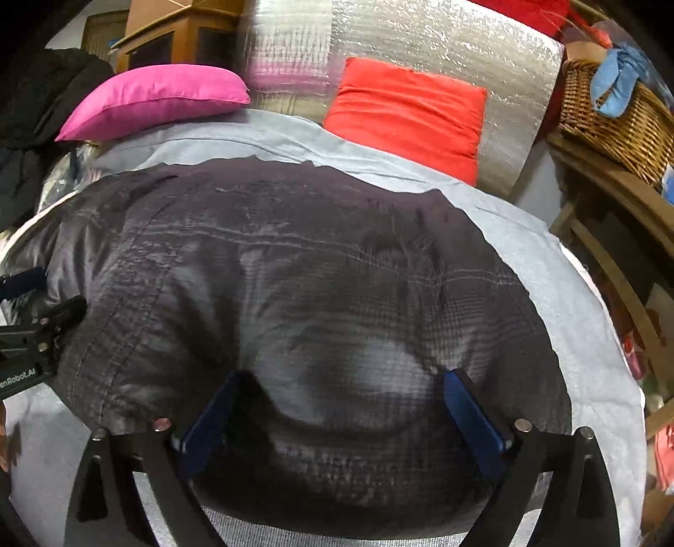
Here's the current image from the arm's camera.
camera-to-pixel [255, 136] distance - 0.357 meters
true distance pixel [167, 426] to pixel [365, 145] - 0.524 meters
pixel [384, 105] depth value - 0.447 meters
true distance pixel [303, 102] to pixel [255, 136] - 0.424 meters
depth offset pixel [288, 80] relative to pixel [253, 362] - 0.459 meters
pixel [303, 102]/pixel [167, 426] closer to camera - pixel [167, 426]
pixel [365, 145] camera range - 0.447 meters
